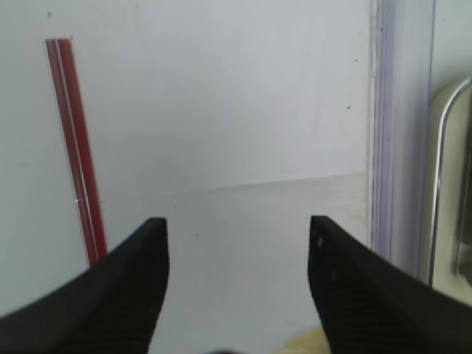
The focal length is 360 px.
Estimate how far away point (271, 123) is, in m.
0.20
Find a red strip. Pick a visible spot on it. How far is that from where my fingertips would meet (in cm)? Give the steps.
Where the fingertips would meet: at (239, 243), depth ≈ 12.1 cm
Red strip: at (60, 48), depth ≈ 17.6 cm
Ahead = object depth − fingertip depth = 17.6 − 12.1 = 5.5 cm
Right of the fingertips ≈ -8.6 cm
Down from the fingertips ≈ -8.2 cm
Straight-line distance = √(ahead² + right² + down²) = √(5.5² + (-8.6)² + (-8.2)²) = 13.1 cm
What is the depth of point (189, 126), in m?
0.19
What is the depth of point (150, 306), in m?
0.10
